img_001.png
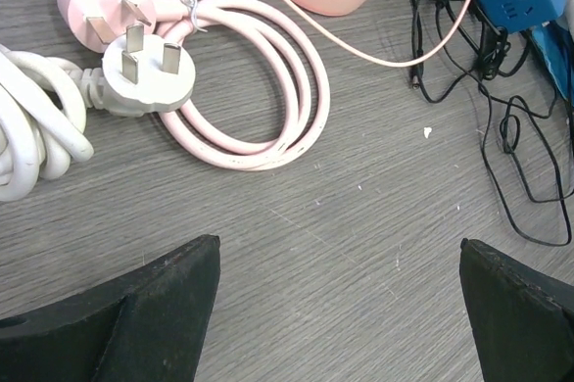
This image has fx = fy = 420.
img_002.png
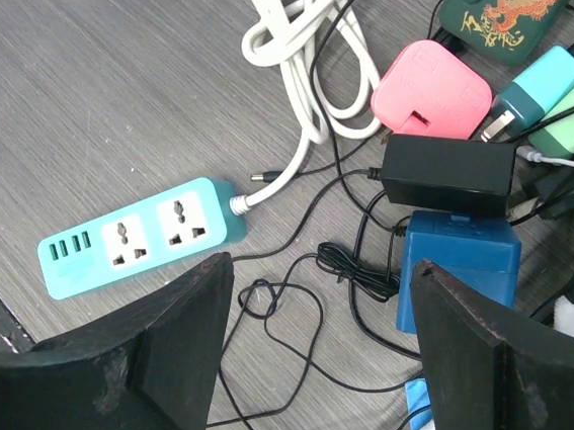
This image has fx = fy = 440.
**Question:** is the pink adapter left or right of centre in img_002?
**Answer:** right

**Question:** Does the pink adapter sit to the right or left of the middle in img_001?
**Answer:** left

